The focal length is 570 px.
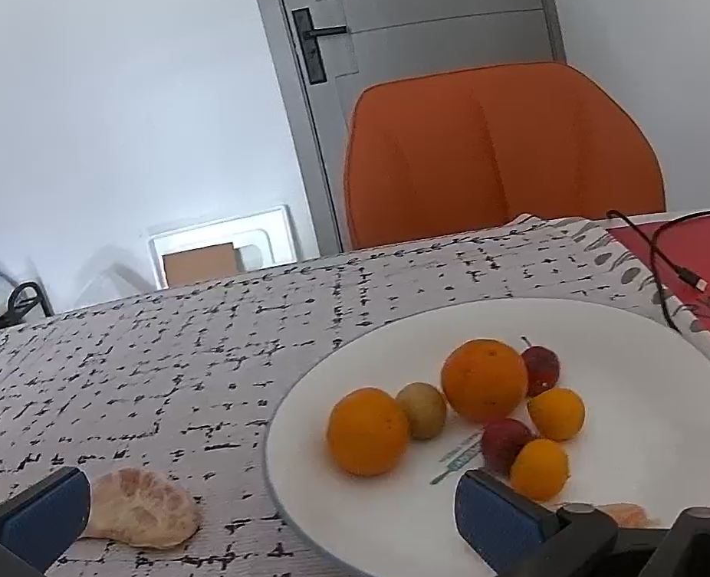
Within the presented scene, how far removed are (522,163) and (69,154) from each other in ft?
4.91

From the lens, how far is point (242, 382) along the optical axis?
14.10 inches

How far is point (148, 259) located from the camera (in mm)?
1832

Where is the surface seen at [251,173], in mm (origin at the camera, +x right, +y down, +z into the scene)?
(-314, -361, 1739)

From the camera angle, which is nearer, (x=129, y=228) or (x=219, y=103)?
(x=219, y=103)

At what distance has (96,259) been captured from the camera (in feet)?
5.99

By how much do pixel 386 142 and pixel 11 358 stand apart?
1.759ft

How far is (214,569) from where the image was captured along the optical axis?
0.708 feet

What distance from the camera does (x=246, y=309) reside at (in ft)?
1.56

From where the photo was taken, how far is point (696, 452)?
190mm

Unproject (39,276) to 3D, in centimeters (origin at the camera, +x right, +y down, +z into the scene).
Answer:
(-112.7, -6.1, 183.9)

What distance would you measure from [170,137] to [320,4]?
0.62 metres

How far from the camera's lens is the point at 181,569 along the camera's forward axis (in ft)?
0.71

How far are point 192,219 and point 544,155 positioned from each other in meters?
1.27

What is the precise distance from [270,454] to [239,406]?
0.11 meters

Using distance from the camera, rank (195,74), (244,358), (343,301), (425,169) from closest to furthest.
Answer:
1. (244,358)
2. (343,301)
3. (425,169)
4. (195,74)

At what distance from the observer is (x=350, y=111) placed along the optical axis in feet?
5.47

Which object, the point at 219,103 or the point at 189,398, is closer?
the point at 189,398

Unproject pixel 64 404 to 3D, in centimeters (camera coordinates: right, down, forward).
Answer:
(-20.9, 8.3, 37.1)

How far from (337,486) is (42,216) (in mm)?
1892

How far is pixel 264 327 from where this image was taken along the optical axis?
43.7cm

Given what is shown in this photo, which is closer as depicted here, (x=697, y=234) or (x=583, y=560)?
(x=583, y=560)

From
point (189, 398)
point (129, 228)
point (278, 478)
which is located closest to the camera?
point (278, 478)
